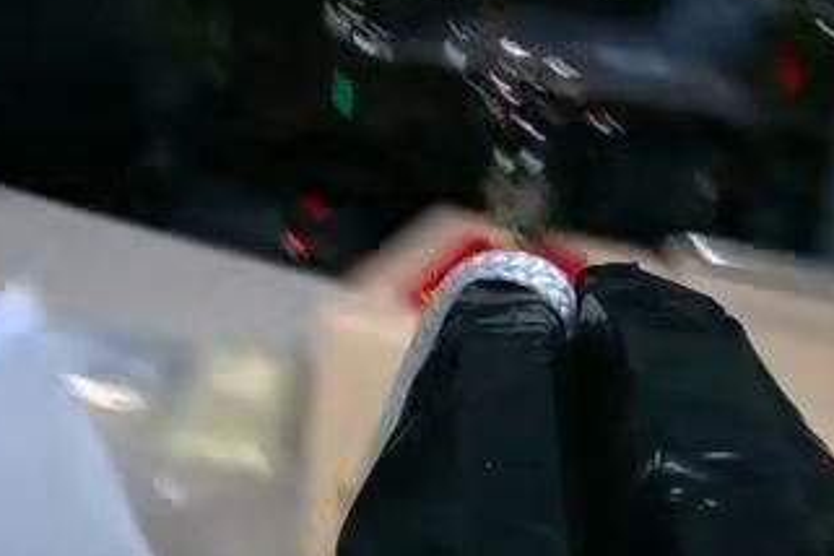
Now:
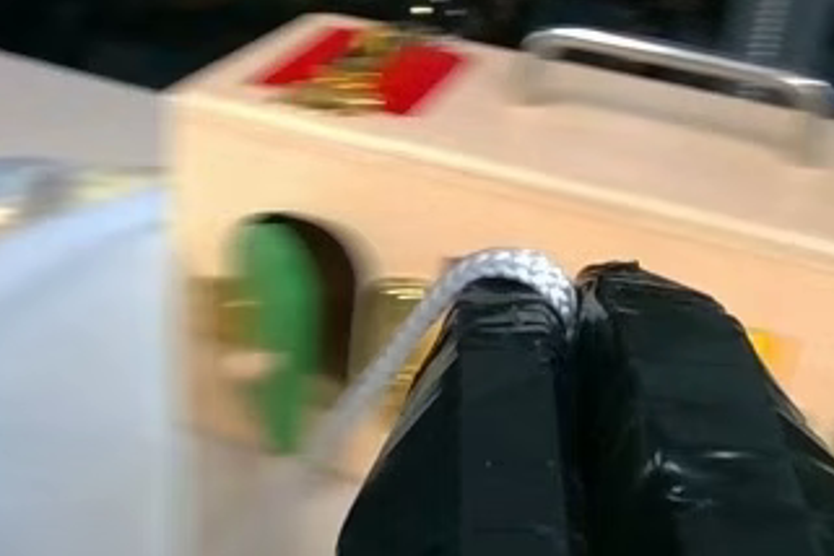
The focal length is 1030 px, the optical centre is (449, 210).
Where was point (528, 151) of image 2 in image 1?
hidden
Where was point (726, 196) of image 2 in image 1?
out of view
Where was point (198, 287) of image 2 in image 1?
hidden
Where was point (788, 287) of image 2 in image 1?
out of view
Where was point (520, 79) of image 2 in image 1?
hidden
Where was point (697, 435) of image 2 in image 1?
on the gripper
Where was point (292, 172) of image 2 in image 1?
hidden
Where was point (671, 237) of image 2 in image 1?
hidden
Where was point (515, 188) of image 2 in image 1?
hidden
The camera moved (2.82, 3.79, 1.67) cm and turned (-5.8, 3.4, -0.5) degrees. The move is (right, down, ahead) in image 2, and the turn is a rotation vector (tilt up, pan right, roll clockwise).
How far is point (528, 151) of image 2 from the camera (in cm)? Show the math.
Match in image 1: hidden, so can't triangulate
Estimated depth ≈ 30.5 cm
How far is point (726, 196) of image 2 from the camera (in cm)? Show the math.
Match in image 1: out of view, so can't triangulate
Estimated depth ≈ 29.6 cm
